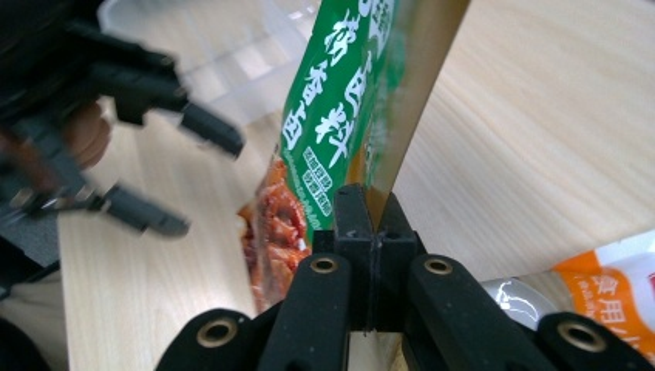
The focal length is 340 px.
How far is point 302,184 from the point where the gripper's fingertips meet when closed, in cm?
6.5

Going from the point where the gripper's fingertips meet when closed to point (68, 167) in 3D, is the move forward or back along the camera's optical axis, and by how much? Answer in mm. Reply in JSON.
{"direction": "forward", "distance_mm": 45}

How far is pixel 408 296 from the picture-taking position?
0.074 meters

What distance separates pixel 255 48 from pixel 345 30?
0.948 feet

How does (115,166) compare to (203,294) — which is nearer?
(203,294)

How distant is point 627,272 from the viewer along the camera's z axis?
0.191 metres

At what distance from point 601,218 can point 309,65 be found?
0.224 metres

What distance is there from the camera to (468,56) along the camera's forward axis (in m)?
0.332

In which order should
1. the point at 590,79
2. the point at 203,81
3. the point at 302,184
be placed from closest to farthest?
the point at 302,184, the point at 590,79, the point at 203,81

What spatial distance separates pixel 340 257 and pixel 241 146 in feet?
0.475

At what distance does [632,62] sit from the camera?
0.296 m

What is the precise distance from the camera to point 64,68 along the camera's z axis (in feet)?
0.571

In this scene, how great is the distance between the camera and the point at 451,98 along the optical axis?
1.008 feet

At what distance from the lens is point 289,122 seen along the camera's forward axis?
0.178m

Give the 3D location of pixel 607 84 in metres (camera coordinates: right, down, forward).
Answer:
(0.242, -0.087, 0.288)

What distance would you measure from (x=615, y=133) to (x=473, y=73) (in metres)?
0.123

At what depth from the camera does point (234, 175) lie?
0.301 meters

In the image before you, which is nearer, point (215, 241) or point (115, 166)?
point (215, 241)

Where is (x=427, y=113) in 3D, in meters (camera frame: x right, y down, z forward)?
(0.090, -0.065, 0.303)

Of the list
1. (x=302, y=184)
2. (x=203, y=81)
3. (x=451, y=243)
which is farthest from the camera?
(x=203, y=81)

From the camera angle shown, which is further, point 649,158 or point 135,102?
point 649,158

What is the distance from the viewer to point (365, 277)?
0.078m

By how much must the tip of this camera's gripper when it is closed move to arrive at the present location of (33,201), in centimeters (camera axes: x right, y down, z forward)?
(-14.0, 0.1, 3.6)

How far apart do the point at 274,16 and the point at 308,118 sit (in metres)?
0.279

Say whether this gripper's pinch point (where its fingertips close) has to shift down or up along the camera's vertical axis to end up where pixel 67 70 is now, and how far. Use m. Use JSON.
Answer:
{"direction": "up", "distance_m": 0.067}

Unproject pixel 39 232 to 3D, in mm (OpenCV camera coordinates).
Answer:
(-956, 157, 1108)

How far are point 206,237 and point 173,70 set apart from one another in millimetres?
133
